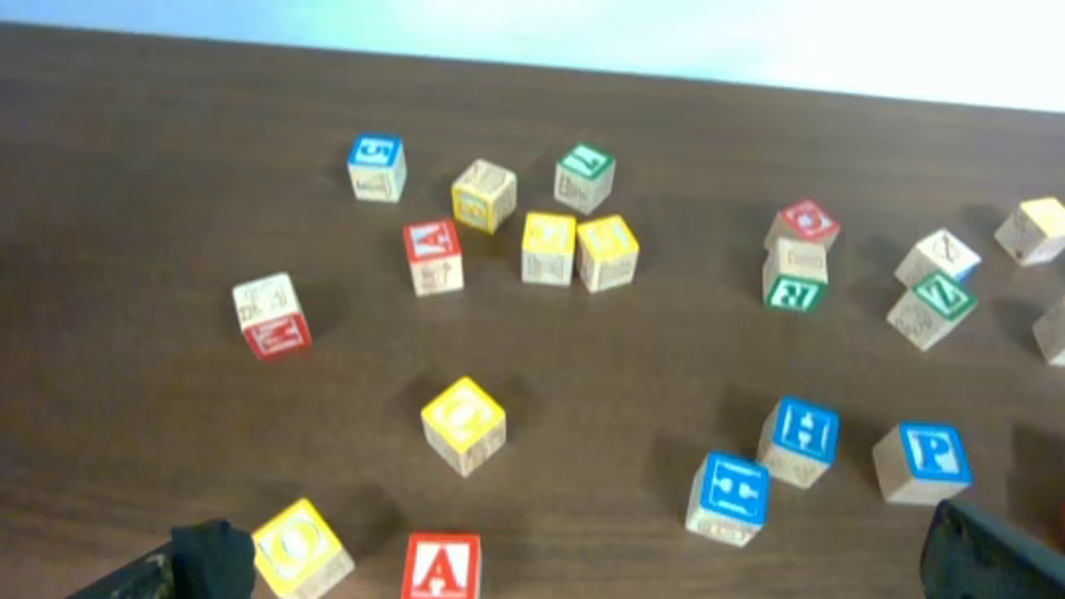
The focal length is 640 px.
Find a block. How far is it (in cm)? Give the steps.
Location: (305, 564)
Endpoints: (272, 521), (325, 592)
Size in the image = √((325 − 272)² + (592 − 521)²) = 89 px
Physical size ≈ 4.0 cm
Depth = focal length × physical size ÷ size in the image = 640 × 4.0 ÷ 89 = 28.8 cm
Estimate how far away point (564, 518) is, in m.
0.318
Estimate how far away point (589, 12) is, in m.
0.516
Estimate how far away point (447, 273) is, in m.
0.389
